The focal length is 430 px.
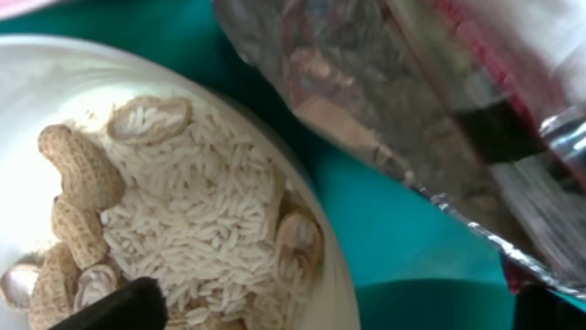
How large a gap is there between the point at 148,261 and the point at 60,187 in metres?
0.032

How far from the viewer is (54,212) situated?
0.427 ft

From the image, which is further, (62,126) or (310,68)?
(62,126)

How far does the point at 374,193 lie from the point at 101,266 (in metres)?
0.081

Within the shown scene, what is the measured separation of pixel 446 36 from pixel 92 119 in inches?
3.92

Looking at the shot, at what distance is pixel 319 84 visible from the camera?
91 mm

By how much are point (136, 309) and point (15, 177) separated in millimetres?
64

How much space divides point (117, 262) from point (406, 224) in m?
0.085

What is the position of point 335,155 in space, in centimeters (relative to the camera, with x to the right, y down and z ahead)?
(1.3, -0.3, 12.4)

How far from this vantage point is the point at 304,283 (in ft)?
0.408

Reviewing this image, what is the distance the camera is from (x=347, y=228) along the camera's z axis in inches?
5.12

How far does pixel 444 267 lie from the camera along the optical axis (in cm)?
12.8

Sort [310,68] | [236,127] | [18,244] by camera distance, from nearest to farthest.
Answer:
[310,68], [236,127], [18,244]

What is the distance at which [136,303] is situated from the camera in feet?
0.289

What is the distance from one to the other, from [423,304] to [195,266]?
0.071m

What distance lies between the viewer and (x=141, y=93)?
11.8cm

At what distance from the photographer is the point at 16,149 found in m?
0.121

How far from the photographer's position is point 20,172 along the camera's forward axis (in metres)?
0.125

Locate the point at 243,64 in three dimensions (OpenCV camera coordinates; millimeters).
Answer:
(-13, -28, 120)

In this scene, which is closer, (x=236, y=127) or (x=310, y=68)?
(x=310, y=68)

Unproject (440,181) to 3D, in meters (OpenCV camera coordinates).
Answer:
(0.029, 0.003, 0.082)

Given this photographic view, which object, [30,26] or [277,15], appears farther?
[30,26]

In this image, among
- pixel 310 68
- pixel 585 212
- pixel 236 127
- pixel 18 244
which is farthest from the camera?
pixel 18 244
